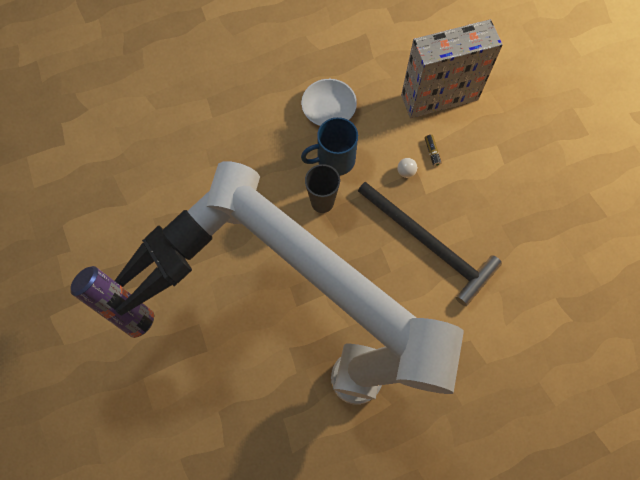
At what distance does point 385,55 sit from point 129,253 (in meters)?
0.69

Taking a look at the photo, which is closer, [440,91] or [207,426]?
[207,426]

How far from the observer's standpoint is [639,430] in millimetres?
1129

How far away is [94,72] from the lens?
1.37 m

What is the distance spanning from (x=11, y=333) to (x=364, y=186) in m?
0.73

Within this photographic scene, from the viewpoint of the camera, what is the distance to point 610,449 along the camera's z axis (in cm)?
111.9

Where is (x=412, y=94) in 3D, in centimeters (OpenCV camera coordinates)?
(18.6, -29.2, 127.0)

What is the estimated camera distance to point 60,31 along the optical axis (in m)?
1.41

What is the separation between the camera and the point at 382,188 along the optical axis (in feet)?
4.21

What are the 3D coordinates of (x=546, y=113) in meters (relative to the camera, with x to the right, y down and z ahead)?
(0.479, -0.267, 1.337)

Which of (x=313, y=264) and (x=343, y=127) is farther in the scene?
(x=343, y=127)

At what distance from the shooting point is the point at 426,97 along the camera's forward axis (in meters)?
1.27

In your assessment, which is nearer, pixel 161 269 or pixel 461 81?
pixel 161 269

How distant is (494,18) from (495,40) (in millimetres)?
287

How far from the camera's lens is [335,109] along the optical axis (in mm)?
1337

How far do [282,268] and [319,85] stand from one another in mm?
404

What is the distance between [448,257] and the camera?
1.21 m
